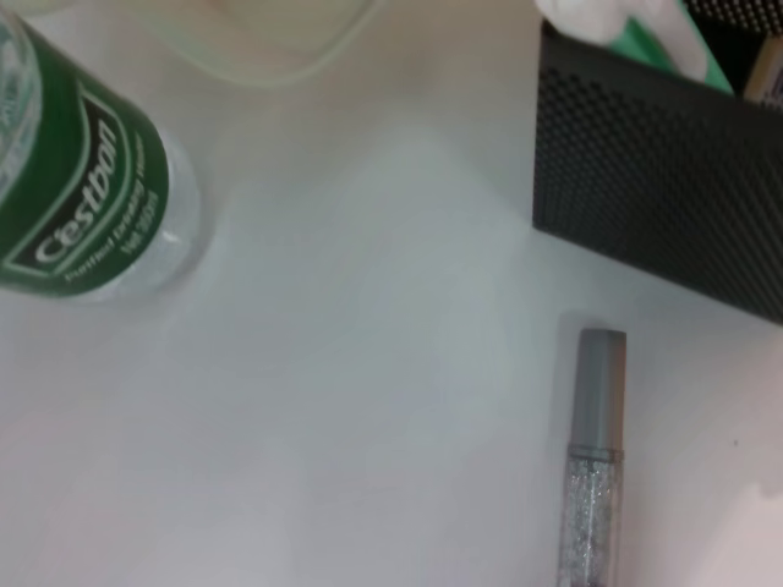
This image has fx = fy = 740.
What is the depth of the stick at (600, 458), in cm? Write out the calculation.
Physical size ≈ 1.4 cm
Edge pixels: (567, 457), (623, 460)
Apparent size = √((623 - 567)² + (460 - 457)²) = 56 px
Depth = focal length · physical size / apparent size = 740 · 1.4 / 56 = 18.5 cm
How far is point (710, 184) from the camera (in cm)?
12.5
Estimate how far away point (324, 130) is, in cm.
22.1
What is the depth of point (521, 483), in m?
0.196
